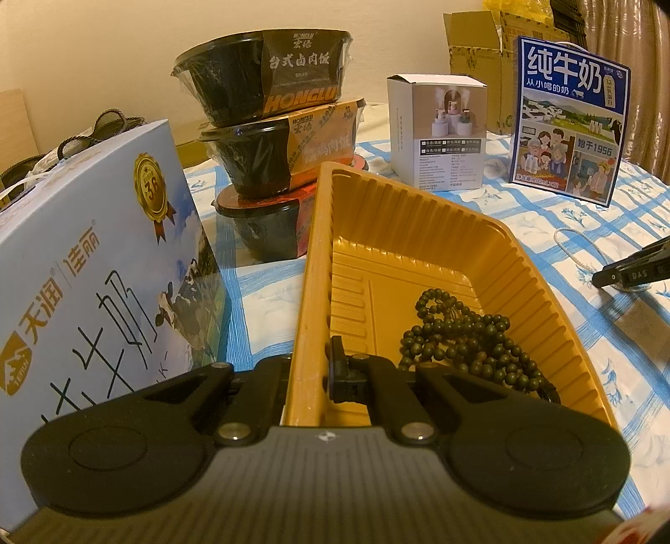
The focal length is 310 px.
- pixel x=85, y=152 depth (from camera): 0.171 m
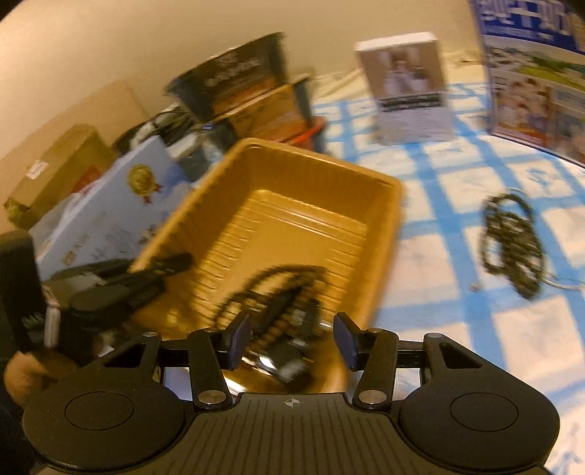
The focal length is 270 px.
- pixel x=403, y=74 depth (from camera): 0.332 m
